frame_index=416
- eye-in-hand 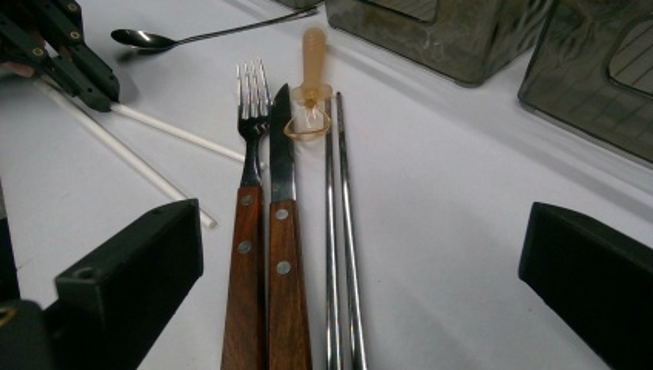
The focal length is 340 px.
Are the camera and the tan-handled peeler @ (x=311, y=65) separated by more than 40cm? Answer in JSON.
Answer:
{"estimate": false}
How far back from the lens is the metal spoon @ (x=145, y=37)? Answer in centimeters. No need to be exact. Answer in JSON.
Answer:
{"estimate_cm": 29}
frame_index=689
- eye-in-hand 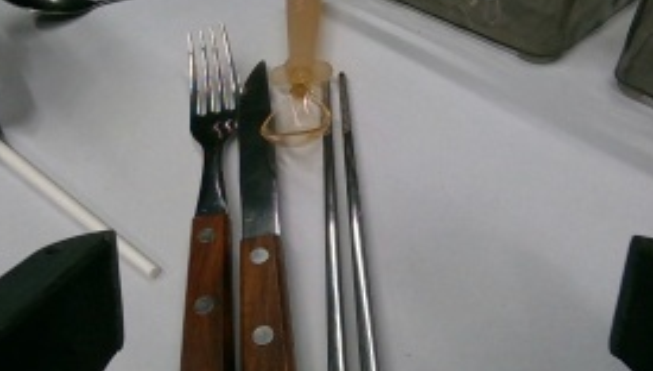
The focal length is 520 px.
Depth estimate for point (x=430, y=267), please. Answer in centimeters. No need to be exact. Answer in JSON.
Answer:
{"estimate_cm": 16}
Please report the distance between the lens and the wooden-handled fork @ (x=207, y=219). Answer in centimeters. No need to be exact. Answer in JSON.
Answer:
{"estimate_cm": 17}
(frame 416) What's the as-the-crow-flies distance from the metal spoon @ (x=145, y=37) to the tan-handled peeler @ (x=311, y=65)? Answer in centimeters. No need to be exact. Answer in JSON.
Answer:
{"estimate_cm": 17}
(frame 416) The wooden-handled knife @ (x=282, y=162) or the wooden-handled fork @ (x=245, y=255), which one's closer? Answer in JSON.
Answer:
{"estimate": "wooden-handled fork"}
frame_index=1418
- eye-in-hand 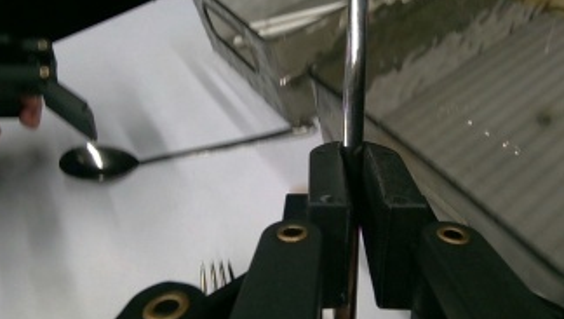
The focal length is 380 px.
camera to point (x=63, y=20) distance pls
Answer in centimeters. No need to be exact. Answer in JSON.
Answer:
{"estimate_cm": 50}
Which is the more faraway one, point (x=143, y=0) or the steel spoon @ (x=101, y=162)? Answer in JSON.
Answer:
{"estimate": "point (x=143, y=0)"}
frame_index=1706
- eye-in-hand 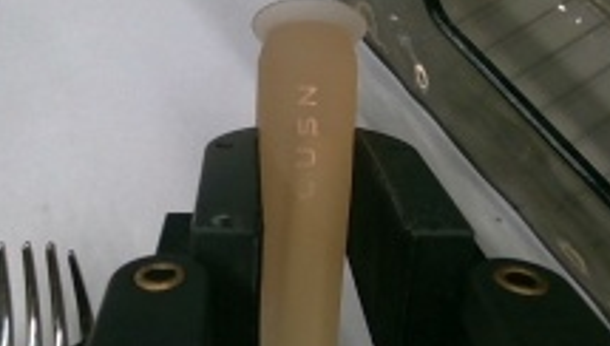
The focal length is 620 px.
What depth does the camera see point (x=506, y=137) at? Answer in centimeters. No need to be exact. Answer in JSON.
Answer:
{"estimate_cm": 13}
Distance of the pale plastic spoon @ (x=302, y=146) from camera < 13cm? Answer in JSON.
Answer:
{"estimate": true}
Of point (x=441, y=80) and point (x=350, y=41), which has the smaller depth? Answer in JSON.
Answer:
{"estimate": "point (x=350, y=41)"}
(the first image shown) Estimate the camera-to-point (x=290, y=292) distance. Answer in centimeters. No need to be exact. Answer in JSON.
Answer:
{"estimate_cm": 13}
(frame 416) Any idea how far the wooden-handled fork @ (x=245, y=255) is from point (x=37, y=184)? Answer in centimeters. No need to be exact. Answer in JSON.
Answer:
{"estimate_cm": 16}
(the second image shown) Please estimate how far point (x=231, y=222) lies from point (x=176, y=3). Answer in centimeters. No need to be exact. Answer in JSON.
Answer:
{"estimate_cm": 18}
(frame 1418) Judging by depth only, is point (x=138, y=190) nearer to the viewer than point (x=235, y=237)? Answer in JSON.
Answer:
{"estimate": false}
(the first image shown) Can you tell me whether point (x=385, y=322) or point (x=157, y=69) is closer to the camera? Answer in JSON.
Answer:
{"estimate": "point (x=385, y=322)"}
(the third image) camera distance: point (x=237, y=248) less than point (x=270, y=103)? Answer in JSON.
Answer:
{"estimate": true}
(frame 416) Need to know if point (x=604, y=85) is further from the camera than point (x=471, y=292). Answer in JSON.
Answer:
{"estimate": true}
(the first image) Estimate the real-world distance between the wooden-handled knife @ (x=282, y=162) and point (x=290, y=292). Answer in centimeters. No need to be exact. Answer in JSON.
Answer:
{"estimate_cm": 7}
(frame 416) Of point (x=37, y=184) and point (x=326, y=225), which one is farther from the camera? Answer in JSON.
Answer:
{"estimate": "point (x=37, y=184)"}
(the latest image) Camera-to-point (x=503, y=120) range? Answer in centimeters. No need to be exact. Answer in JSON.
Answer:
{"estimate_cm": 12}
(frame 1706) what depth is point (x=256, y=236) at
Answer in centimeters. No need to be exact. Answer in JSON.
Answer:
{"estimate_cm": 7}
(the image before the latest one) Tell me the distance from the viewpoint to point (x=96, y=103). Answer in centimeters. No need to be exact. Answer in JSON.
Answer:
{"estimate_cm": 35}
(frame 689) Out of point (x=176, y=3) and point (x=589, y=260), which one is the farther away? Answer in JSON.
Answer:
{"estimate": "point (x=176, y=3)"}
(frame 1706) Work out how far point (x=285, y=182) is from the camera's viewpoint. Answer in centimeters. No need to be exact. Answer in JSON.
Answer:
{"estimate_cm": 9}
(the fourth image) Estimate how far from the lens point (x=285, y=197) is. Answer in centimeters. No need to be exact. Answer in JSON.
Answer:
{"estimate_cm": 8}
